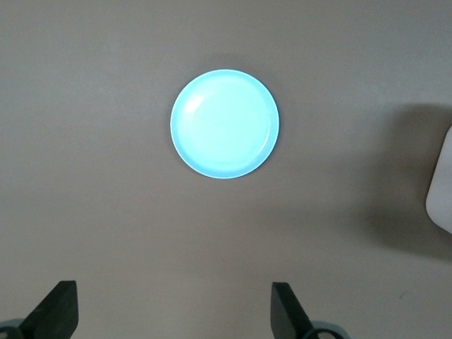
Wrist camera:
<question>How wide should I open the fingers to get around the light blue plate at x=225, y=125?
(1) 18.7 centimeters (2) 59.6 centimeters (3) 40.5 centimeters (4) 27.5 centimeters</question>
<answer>1</answer>
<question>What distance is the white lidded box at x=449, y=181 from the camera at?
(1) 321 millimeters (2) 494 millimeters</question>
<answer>2</answer>
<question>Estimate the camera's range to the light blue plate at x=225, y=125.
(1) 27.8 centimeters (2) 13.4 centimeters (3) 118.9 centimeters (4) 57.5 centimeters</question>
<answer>4</answer>
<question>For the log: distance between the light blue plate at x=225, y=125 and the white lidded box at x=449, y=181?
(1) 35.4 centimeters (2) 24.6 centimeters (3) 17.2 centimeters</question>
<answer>1</answer>
